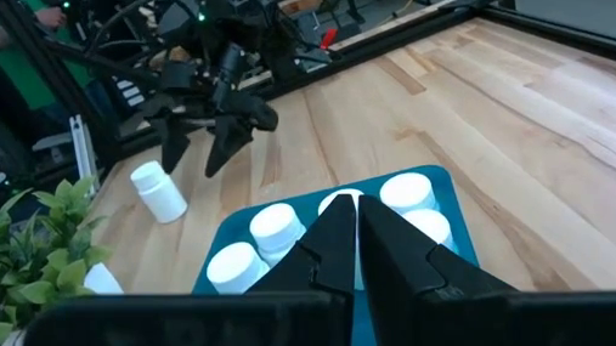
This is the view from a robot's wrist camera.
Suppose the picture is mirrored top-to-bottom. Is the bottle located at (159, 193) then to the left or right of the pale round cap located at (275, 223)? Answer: left
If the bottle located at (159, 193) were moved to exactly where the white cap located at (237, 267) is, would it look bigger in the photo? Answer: yes
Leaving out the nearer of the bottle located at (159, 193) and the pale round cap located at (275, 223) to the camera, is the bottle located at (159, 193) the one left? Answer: yes
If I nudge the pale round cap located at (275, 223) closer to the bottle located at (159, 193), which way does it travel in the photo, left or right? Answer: left
